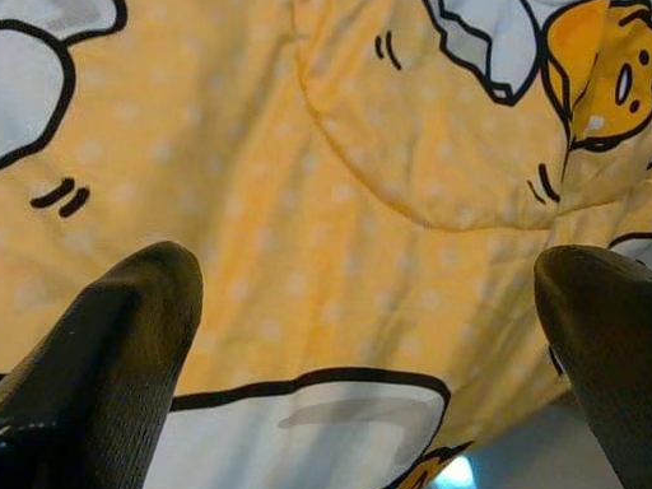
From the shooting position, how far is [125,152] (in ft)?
0.713

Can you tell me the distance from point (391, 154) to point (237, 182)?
0.085m

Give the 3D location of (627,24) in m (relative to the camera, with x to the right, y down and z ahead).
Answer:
(0.222, -0.162, 0.368)

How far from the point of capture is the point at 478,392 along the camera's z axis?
0.972 ft

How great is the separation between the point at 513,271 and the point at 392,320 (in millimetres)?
83

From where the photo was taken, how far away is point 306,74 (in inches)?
10.76

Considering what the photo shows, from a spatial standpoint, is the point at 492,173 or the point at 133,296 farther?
the point at 492,173

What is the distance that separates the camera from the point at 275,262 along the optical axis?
0.243m

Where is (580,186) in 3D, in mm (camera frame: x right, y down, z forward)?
(184, -42, 368)

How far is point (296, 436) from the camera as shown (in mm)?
227

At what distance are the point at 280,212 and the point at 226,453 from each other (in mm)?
109

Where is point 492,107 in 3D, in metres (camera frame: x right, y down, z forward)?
(0.104, -0.086, 0.318)

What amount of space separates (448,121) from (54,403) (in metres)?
0.277

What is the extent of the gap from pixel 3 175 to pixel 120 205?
0.149 ft

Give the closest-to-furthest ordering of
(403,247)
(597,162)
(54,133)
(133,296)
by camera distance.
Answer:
(133,296)
(54,133)
(403,247)
(597,162)

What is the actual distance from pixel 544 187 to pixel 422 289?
117 mm

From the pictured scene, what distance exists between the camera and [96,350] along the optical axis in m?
0.066

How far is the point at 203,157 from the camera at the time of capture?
0.235m

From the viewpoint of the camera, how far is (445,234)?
0.279 m

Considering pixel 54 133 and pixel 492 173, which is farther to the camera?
pixel 492 173

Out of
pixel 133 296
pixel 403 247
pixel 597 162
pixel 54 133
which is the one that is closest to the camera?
pixel 133 296

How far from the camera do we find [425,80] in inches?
11.87

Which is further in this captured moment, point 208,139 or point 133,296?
point 208,139
